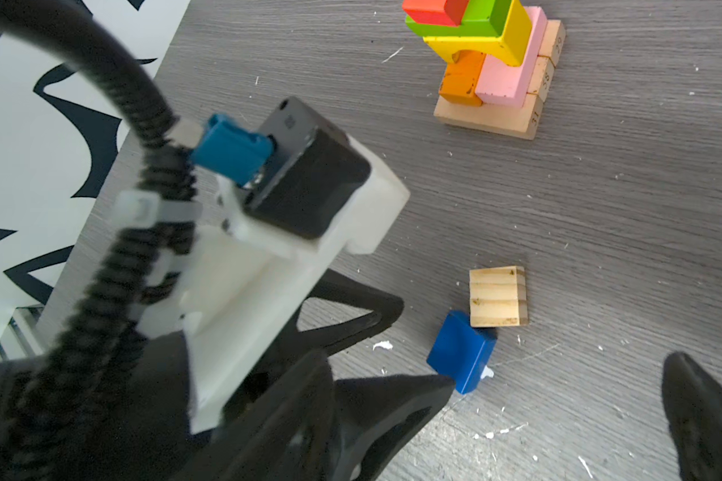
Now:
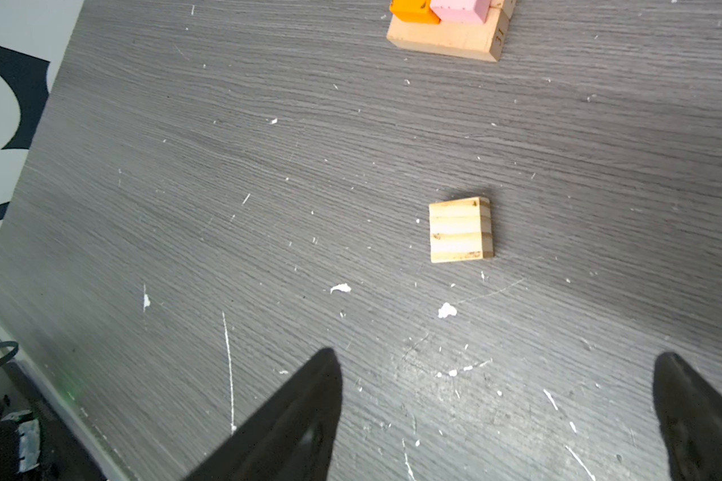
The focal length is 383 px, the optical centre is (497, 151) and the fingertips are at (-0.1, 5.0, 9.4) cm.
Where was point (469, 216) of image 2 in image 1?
[506, 284]
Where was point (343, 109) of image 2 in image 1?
[390, 175]
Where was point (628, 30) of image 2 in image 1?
[651, 117]
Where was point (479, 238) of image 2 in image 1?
[516, 305]
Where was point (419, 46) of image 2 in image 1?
[462, 123]
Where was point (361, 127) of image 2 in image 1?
[406, 193]
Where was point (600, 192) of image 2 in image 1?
[629, 264]
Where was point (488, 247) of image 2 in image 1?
[524, 313]
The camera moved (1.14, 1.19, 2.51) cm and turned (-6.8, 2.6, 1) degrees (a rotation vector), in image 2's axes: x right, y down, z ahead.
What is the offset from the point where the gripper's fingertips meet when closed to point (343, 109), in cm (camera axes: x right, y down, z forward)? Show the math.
Same point in image 1: (390, 175)
Lens distortion: small
With the camera's turn undone = (390, 175) rotated by (6.8, -2.6, -1) degrees = (371, 132)
Shift in x = 371 - 343 = 28 px
Pixels from centre = 371 - 497 = -126 px
Depth = (focal length * move right - pixels from centre * move ahead) / shift = (383 * 1.14 - (-126) * 2.51) / 28 = (436.62 - (-316.26)) / 28 = 752.88 / 28 = 26.9 cm
Right of the camera ~ -10.8 cm
Down from the camera ~ -2.8 cm
From the fingertips = (right, down, depth) - fingertips = (-10.8, -2.8, 26.9) - (-0.1, 5.0, 9.4) = (-10.7, -7.8, 17.5) cm
Would closing now pinch that exact spot? no
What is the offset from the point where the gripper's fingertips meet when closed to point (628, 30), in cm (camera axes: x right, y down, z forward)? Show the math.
Same point in image 1: (651, 117)
Lens distortion: small, but non-square pixels can throw off triangulation
Estimated depth ~ 19.5 cm
Right of the camera ~ 6.7 cm
Down from the camera ~ -5.8 cm
From the fingertips = (right, down, depth) - fingertips = (6.7, -5.8, 19.5) - (-0.1, 5.0, 9.4) = (6.8, -10.8, 10.1) cm
Would closing now pinch that exact spot? no
